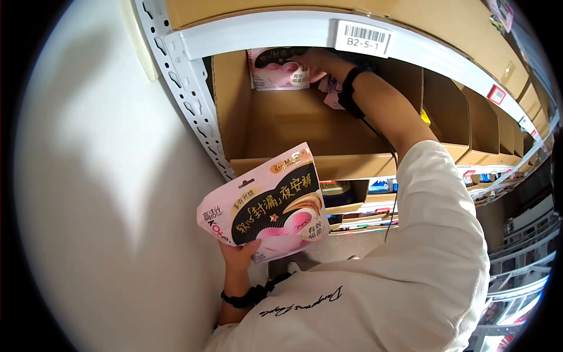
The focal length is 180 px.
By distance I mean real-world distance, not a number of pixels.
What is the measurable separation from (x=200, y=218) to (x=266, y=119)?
1.178ft

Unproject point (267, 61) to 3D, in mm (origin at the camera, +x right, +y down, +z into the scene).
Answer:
(-73, -341, 468)

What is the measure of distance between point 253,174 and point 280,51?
0.403m

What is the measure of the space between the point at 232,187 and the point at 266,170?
5.9cm

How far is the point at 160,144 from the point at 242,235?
206mm

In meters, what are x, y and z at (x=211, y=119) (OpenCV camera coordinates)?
(-0.132, -0.089, 0.272)

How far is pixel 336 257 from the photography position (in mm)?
1477

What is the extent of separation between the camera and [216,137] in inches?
12.38

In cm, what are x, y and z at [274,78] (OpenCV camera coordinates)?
(-5.4, -31.0, 53.1)

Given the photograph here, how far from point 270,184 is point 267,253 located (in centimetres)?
15.1

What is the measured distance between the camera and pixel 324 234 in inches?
13.87

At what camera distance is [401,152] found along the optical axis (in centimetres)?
24.8

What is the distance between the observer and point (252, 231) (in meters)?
0.275

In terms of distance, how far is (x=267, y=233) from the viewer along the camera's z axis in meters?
0.283

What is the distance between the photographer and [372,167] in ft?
1.206

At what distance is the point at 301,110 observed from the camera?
526 mm

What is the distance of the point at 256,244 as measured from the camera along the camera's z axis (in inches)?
11.61
